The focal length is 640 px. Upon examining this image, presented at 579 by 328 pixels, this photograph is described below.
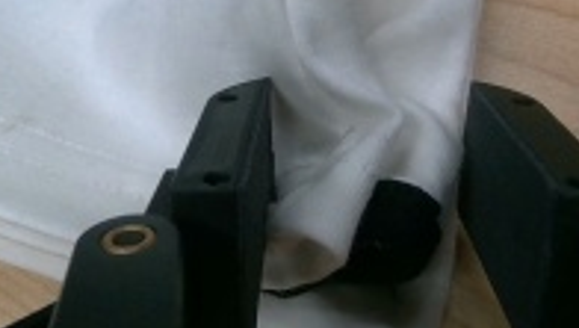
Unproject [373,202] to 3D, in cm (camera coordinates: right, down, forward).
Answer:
(1.2, 0.5, 9.1)

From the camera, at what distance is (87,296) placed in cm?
6.1

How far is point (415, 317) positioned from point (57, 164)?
64mm

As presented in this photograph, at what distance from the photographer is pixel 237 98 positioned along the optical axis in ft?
0.294

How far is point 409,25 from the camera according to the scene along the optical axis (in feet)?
0.338

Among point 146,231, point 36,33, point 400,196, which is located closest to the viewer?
point 146,231

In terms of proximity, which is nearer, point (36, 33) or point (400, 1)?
point (400, 1)

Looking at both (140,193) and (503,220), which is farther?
(140,193)

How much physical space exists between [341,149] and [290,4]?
2.4 cm

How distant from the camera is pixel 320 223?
0.085 meters

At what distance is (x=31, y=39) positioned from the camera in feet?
0.418

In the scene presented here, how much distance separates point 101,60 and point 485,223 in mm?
75

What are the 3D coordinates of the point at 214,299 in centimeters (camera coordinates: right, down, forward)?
(-0.8, 1.5, 7.5)

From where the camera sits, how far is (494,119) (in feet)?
0.273

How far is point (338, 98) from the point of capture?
0.096 meters

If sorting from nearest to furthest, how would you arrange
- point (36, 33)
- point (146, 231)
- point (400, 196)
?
1. point (146, 231)
2. point (400, 196)
3. point (36, 33)

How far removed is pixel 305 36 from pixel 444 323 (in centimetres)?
5.0

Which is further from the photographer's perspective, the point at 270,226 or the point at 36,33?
the point at 36,33

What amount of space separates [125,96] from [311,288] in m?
0.048

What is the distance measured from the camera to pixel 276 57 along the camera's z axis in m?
0.099

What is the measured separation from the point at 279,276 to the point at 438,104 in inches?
1.38

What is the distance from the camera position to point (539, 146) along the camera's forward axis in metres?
0.075

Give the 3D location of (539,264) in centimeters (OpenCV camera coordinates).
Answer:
(2.8, 1.1, 7.2)
